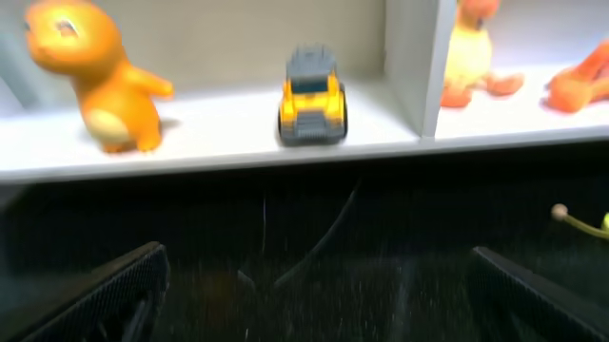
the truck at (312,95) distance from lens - 270 mm.
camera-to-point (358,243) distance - 307 mm.
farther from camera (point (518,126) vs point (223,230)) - Point (223,230).
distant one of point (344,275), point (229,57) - Point (229,57).
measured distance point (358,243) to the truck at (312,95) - 151 mm.
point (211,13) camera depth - 391 mm.
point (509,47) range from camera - 384 mm.
